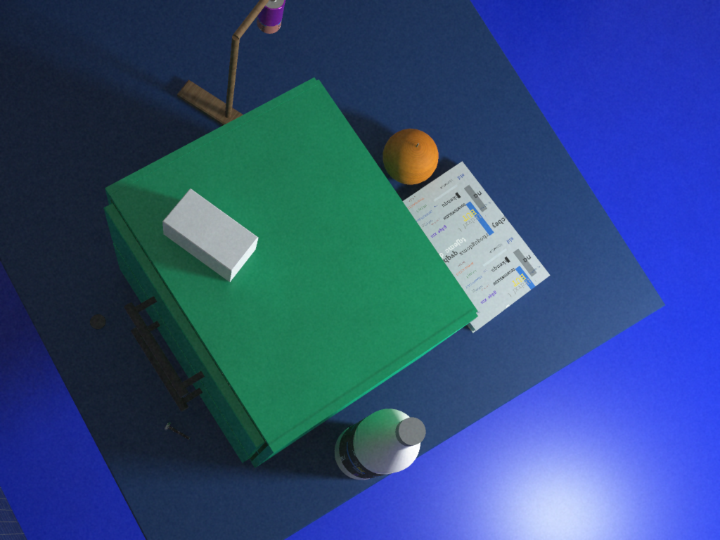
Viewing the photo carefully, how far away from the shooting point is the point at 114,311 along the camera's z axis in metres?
1.251

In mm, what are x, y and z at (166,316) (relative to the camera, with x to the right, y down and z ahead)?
(-227, 55, 1056)

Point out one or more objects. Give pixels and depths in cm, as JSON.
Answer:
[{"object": "block", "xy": [209, 235], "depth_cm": 96.6}, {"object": "book", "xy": [475, 242], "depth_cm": 135.9}]

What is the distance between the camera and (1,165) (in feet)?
4.187

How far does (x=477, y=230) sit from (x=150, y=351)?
1.697ft

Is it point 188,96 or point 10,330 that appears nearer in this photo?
point 188,96

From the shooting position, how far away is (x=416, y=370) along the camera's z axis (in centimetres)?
130.7

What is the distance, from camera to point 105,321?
1243 mm

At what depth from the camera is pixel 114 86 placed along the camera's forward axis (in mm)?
1339

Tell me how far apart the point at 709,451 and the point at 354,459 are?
1210 mm

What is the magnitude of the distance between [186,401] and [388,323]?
309 millimetres

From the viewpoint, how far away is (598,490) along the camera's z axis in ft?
6.423

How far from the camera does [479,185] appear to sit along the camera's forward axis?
4.546ft

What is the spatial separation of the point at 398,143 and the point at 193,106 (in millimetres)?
313

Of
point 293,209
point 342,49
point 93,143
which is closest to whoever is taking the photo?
point 293,209

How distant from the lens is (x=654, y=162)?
2.205 metres

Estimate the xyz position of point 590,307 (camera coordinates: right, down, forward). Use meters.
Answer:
(0.353, 0.058, 1.384)

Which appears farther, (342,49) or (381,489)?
(381,489)
